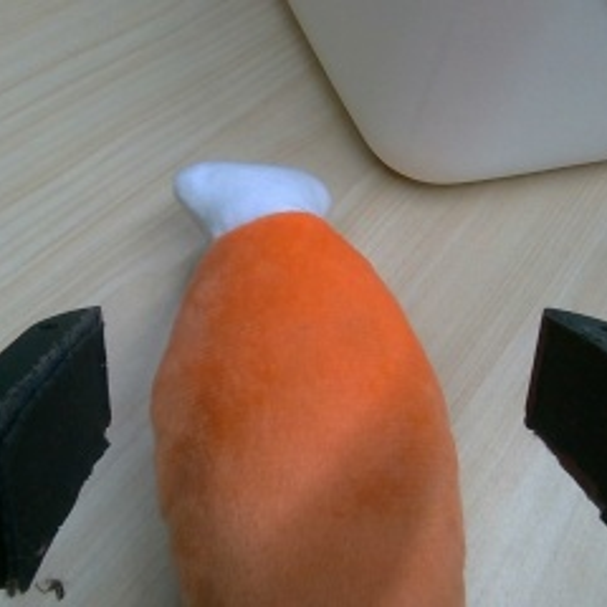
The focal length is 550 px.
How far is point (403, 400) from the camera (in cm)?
12.4
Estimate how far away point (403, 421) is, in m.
0.12
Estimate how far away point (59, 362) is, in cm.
7.8
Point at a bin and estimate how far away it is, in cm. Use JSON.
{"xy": [545, 77], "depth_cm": 17.2}
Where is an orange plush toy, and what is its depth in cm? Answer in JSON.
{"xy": [304, 405], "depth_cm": 11.9}
